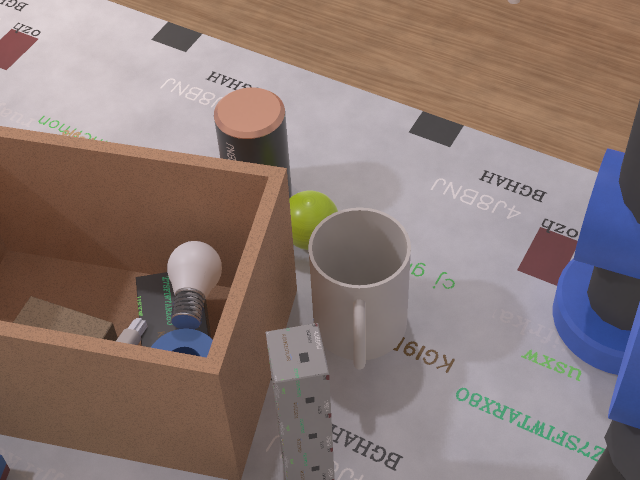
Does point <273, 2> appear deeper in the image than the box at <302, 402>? yes
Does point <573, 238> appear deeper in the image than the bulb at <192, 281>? yes
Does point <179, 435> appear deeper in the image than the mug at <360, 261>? no
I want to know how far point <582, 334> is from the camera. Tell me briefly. Point <582, 334> is at a depth of 0.930 meters.
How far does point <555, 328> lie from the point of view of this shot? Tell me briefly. Seen from the camera, point <555, 328> lies at a depth of 0.975 meters.
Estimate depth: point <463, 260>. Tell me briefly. In this image, the depth of point <463, 260> is roughly 1.026 meters.
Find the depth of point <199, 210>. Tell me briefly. Looking through the camera, point <199, 210> is about 0.929 meters away.
